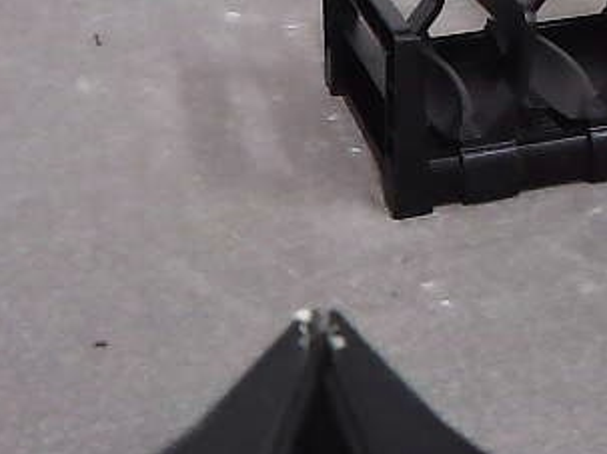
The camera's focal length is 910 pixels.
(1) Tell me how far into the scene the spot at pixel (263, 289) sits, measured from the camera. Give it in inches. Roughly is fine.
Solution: 13
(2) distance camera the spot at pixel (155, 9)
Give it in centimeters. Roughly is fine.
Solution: 54
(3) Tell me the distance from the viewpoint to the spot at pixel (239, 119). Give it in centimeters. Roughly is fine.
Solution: 43
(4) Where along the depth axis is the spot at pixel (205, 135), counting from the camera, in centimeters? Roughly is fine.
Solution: 42
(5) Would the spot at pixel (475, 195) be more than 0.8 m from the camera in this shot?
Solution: no
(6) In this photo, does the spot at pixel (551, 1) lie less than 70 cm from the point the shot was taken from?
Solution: yes
